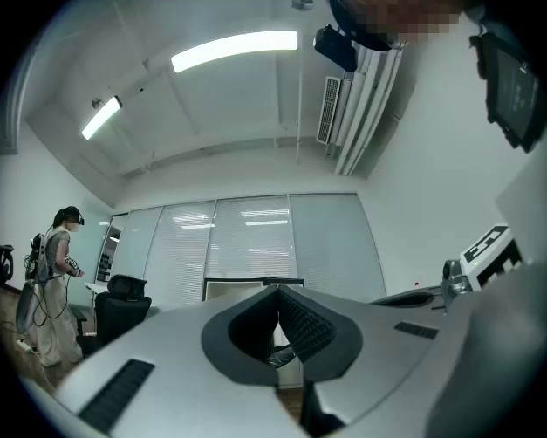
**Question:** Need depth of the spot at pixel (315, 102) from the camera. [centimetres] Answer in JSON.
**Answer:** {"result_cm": 157.0}

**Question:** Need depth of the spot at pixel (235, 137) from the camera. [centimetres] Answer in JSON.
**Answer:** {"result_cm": 203.4}

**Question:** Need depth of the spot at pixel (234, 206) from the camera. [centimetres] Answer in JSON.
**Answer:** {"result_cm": 185.4}

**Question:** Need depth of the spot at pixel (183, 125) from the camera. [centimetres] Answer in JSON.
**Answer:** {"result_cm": 173.5}

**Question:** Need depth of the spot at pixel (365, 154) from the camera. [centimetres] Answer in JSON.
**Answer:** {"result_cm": 183.0}

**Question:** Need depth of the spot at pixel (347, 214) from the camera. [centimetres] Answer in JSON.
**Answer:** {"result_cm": 168.1}

